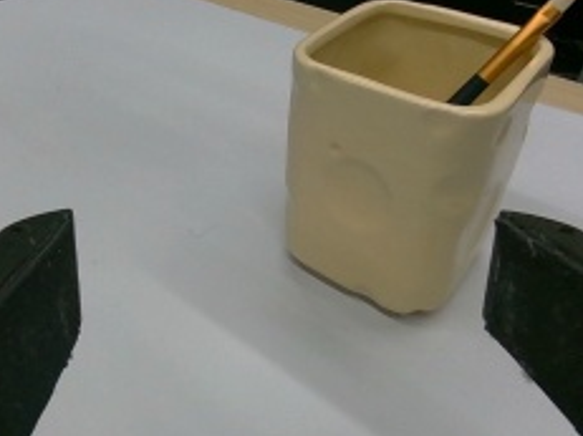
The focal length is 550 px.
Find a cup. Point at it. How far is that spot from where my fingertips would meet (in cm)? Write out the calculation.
Where the fingertips would meet: pixel (277, 238), depth: about 11.2 cm
Cup: pixel (405, 142), depth: about 18.8 cm
Ahead = object depth - fingertip depth = 18.8 - 11.2 = 7.6 cm
Right of the fingertips: about 5.0 cm
Down from the fingertips: about -2.8 cm
Total distance = sqrt(ahead^2 + right^2 + down^2) = sqrt(7.6^2 + 5.0^2 + (-2.8)^2) = 9.5 cm
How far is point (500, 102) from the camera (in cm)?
17.8
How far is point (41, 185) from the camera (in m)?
0.328
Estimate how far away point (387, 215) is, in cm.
21.1
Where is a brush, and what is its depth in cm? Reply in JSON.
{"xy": [513, 41], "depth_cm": 21.5}
